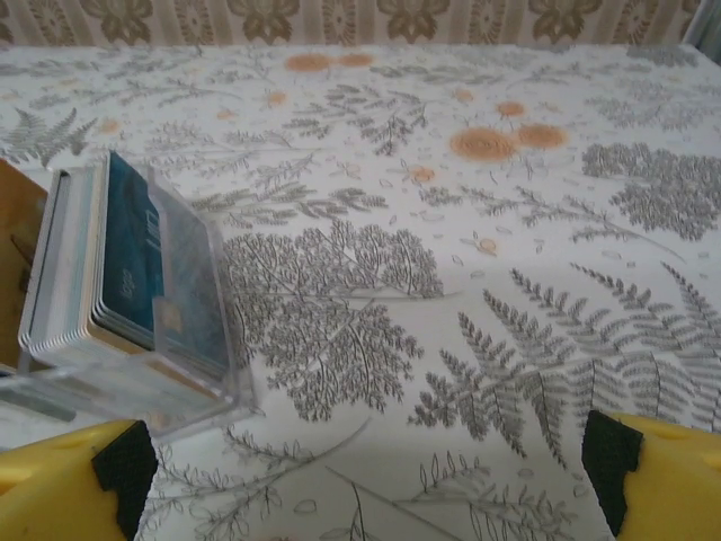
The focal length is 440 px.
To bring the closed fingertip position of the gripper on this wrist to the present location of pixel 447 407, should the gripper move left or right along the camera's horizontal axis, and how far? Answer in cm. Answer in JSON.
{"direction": "right", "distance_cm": 2.9}

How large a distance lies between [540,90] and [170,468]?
339 mm

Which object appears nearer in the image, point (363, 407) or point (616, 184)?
point (363, 407)

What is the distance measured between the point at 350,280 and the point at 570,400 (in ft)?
0.333

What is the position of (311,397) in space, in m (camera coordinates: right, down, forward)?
(-0.019, 0.047, 0.163)

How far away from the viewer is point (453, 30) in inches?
16.78

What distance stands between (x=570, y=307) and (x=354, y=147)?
0.531ft

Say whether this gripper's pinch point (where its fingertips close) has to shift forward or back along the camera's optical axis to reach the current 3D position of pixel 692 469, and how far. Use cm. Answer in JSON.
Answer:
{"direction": "back", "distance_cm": 2.8}

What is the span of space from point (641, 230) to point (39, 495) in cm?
25.3

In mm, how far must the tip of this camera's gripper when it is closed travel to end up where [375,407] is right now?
68

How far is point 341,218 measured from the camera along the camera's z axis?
0.762ft

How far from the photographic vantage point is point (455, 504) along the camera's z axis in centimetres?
13.7

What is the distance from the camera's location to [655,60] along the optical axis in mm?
368

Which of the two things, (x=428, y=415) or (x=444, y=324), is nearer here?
(x=428, y=415)

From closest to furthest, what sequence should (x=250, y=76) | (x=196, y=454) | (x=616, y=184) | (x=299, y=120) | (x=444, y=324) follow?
(x=196, y=454), (x=444, y=324), (x=616, y=184), (x=299, y=120), (x=250, y=76)

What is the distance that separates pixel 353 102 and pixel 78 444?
0.293 metres

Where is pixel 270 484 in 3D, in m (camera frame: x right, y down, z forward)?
(-0.030, 0.069, 0.142)

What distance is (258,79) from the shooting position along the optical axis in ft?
1.150

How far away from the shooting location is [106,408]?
135mm

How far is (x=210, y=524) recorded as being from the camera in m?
0.134

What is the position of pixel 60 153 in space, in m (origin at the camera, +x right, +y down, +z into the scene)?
(-0.195, -0.075, 0.280)

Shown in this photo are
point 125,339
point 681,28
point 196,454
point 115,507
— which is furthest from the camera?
point 681,28

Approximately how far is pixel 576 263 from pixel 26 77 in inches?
17.30

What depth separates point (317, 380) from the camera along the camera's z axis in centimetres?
16.7

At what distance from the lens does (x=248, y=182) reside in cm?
25.6

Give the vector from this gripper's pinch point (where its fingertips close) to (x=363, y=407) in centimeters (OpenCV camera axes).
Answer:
(-0.1, 1.4, 6.6)

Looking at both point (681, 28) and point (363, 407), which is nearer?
point (363, 407)
